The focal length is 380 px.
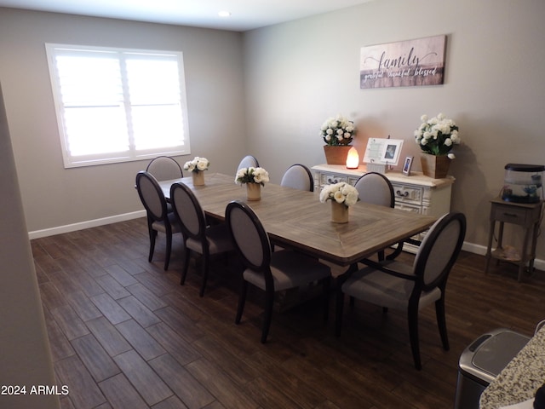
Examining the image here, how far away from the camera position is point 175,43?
17.4 ft

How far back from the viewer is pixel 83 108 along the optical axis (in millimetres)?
4676

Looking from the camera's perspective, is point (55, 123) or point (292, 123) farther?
point (292, 123)

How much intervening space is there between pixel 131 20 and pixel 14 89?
1639mm

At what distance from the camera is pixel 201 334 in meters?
2.58

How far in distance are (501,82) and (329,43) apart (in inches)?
81.9

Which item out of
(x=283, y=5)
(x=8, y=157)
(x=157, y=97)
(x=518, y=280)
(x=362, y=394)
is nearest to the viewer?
(x=8, y=157)

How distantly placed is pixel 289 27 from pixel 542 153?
11.3 feet

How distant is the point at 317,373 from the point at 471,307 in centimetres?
141

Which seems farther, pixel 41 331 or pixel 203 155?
pixel 203 155

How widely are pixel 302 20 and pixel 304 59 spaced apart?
0.47 meters

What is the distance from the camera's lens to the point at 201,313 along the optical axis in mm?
2848

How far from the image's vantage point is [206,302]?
300cm

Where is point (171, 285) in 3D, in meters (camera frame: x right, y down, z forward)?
(-0.88, 0.70, 3.31)

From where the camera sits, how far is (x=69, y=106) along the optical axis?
4578 millimetres

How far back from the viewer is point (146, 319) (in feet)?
9.14

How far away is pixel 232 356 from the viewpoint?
2336 mm

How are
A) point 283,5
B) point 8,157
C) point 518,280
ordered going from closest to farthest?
point 8,157 < point 518,280 < point 283,5

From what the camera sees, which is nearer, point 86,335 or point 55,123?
point 86,335

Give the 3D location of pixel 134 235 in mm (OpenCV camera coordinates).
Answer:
(-1668, 377, 4613)

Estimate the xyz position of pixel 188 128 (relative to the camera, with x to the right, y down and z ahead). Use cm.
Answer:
(-124, -113, 563)

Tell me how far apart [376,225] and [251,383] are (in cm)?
123

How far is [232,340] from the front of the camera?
2.50 meters
